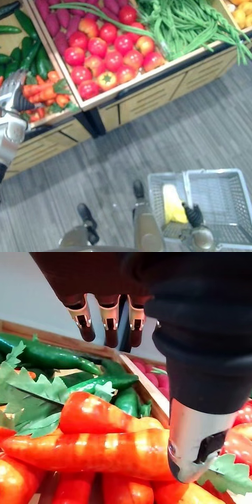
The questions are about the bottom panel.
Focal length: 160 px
**Can you estimate how far the surface at (133, 472) is from the long carrot at (87, 451)?
Options: 6.3 cm | 2.3 cm | 3.8 cm | 1.4 cm**
3.8 cm

**the depth at the long carrot at (87, 451)?
Options: 7.1 cm | 32.3 cm | 19.5 cm | 11.8 cm**
11.8 cm

**Which is the closer of the two, the surface at (98, 279) or the surface at (139, 372)?
Options: the surface at (139, 372) | the surface at (98, 279)**
the surface at (98, 279)

**What's the camera's distance to the surface at (199, 388)?
Options: 12.9 cm | 6.0 cm**
6.0 cm

**Determine whether the surface at (109, 276) or the surface at (133, 472) is closer to the camera.
Options: the surface at (109, 276) | the surface at (133, 472)**
the surface at (109, 276)

**Please compare the surface at (56, 436) and the surface at (162, 397) and say which is nearer to the camera.
Options: the surface at (162, 397) | the surface at (56, 436)**
the surface at (56, 436)

**what's the real distance the surface at (109, 276) to the surface at (56, 436)
Options: 21.3 cm | 11.6 cm | 39.1 cm**
11.6 cm

**In three-dimensional space, how far apart are the surface at (98, 279) and the surface at (199, 388)?
Options: 26.1 cm | 51.4 cm | 6.7 cm | 13.2 cm**
6.7 cm

